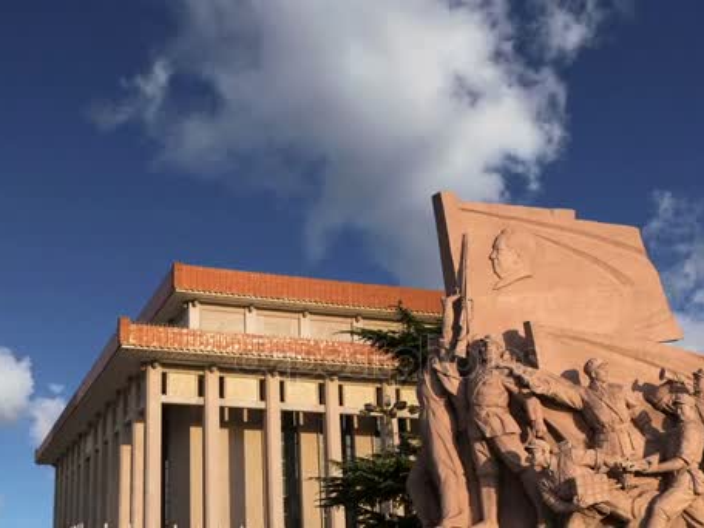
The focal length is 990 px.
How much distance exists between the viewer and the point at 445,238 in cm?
1156

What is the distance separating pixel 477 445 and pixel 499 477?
1.24ft

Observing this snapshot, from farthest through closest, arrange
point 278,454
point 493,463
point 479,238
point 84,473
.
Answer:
point 84,473
point 278,454
point 479,238
point 493,463

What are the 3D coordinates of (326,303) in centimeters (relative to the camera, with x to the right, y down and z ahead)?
(-85, 132, 3315)

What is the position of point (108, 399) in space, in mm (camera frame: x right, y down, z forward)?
(-8102, 4506, 33344)

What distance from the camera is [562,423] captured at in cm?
995

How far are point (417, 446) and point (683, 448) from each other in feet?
24.8

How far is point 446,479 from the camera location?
982cm

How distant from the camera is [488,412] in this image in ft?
31.5

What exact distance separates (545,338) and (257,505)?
2218cm

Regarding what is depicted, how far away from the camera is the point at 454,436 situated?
10047 mm

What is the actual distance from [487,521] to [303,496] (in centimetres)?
2286

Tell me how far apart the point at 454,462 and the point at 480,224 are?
3040mm

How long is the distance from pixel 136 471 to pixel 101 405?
5.72m

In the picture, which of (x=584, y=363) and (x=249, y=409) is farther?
(x=249, y=409)

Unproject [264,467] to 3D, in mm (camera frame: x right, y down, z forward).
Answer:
(-2682, 6253, 30616)

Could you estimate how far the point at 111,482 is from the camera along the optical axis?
3230 centimetres

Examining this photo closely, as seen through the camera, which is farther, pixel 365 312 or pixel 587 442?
pixel 365 312

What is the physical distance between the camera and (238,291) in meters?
32.5

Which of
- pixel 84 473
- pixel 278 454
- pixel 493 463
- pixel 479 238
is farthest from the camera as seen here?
pixel 84 473

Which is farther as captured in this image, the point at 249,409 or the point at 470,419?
the point at 249,409

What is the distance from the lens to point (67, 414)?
119ft

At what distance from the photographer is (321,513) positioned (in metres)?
31.6
